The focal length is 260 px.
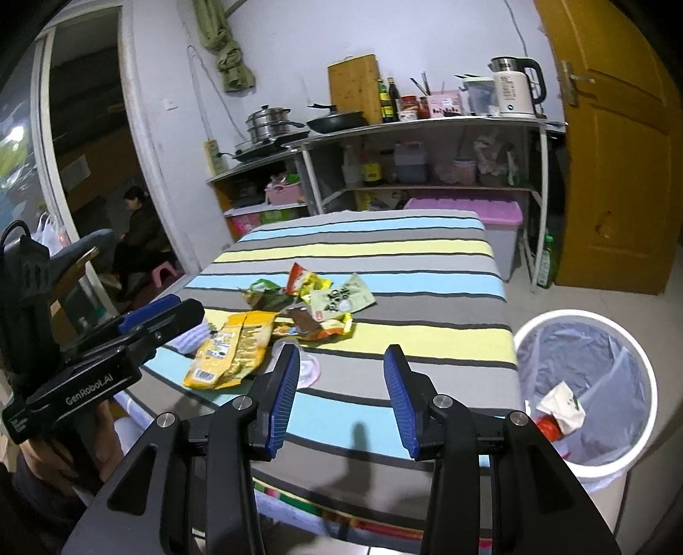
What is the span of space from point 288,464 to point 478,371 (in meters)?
0.18

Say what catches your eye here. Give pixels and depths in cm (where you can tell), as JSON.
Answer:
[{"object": "pale green packet", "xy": [342, 299], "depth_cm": 34.5}, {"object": "yellow door", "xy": [615, 150]}, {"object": "large yellow packet", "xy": [231, 348], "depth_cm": 29.8}, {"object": "white bin", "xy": [585, 384]}]

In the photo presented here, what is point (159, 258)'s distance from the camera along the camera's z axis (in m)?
1.88

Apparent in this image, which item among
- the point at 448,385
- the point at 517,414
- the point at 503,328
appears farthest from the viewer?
the point at 503,328

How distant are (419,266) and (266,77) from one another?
1819 mm

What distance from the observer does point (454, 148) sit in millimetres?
1149

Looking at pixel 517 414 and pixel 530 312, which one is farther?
pixel 530 312

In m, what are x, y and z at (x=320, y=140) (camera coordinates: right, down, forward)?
(-0.085, -0.657, 1.050)

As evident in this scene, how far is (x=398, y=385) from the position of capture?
3.61 inches

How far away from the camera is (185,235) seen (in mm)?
1389

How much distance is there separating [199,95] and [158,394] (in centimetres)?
177.2

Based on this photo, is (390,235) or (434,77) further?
(434,77)

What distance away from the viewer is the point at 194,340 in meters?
0.31

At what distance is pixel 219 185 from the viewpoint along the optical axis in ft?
4.78

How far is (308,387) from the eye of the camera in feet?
0.80

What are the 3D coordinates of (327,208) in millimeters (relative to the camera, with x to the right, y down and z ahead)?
(-64, -401, 1305)

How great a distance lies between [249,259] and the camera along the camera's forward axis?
0.54 m

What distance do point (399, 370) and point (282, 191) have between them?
4.202ft
